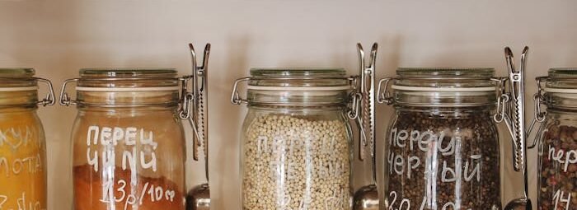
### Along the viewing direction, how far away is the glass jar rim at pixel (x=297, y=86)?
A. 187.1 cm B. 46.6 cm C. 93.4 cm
C.

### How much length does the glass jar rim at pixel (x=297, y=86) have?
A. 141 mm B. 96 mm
B.

